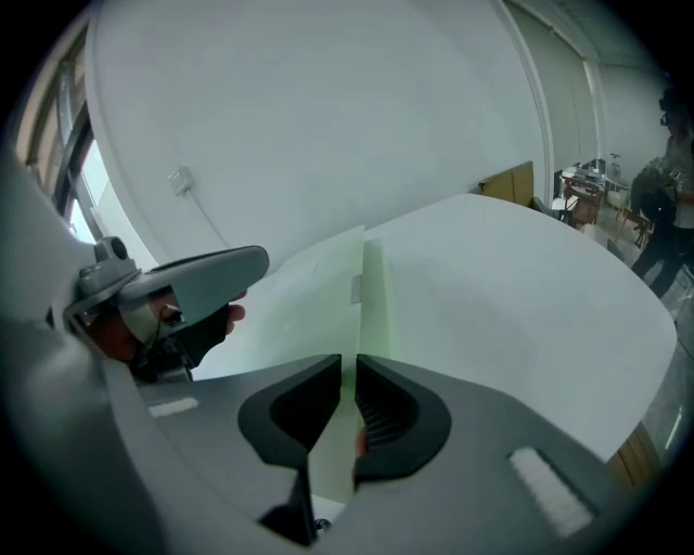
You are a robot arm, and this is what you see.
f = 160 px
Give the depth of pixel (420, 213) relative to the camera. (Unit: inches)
approx. 18.1 in
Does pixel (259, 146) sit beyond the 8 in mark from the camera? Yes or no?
yes
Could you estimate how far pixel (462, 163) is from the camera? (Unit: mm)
approx. 521 mm
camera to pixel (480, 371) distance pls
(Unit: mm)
approx. 130 mm
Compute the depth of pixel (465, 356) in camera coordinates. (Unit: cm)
approx. 15.1 cm
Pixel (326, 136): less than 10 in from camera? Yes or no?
no
